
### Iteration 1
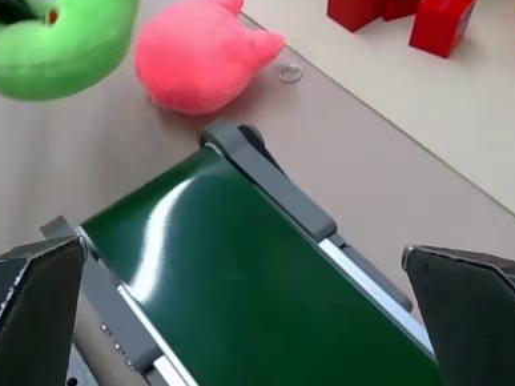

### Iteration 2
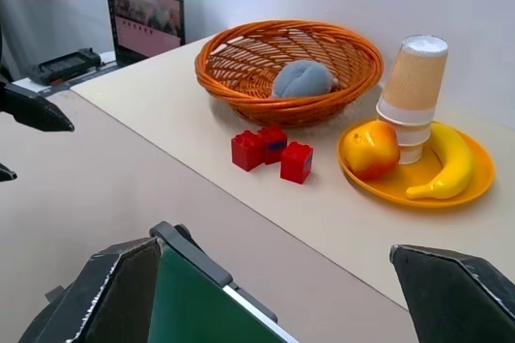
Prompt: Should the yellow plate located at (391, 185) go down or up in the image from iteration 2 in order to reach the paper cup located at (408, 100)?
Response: Up

